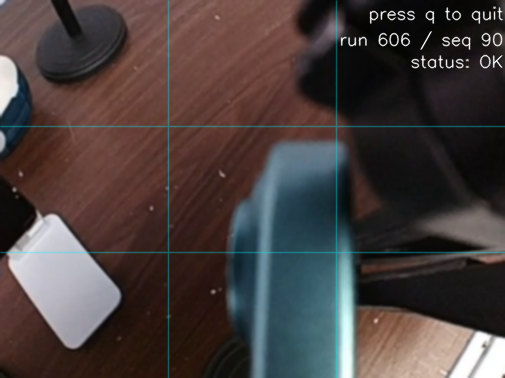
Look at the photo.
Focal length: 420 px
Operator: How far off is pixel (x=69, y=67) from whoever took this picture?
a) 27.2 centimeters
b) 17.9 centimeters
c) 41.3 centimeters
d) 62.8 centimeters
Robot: c)
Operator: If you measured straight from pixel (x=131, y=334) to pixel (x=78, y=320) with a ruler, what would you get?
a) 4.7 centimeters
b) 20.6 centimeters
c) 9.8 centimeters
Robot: a)
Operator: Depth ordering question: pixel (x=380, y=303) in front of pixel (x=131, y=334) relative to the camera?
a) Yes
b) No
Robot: a)
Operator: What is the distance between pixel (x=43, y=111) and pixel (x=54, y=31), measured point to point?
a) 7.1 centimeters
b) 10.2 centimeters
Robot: b)
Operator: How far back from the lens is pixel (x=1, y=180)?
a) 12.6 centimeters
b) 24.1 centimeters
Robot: b)
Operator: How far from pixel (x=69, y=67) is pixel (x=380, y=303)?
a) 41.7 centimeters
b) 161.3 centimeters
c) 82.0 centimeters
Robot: a)
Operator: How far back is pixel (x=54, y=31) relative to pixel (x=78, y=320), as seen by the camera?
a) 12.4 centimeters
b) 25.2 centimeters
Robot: a)
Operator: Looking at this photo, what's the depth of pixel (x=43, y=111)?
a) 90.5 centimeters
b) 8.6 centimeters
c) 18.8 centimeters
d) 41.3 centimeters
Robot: d)
